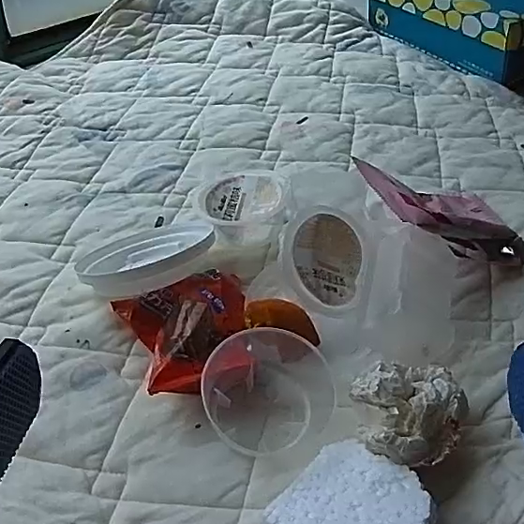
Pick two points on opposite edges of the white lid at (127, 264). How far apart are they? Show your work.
True size ≈ 8.5 cm
Edges: (80, 279), (214, 238)
Size in the image = √((214 - 80)² + (279 - 238)²) = 140 px
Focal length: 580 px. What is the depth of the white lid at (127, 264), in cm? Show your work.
Distance from the camera = focal length · true size / size in the image = 580 · 8.5 / 140 = 35.2 cm
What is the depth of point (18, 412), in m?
0.097
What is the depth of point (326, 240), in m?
0.348
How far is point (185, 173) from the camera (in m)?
0.480
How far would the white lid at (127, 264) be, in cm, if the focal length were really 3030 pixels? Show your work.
Distance from the camera = focal length · true size / size in the image = 3030 · 8.5 / 140 = 184.0 cm
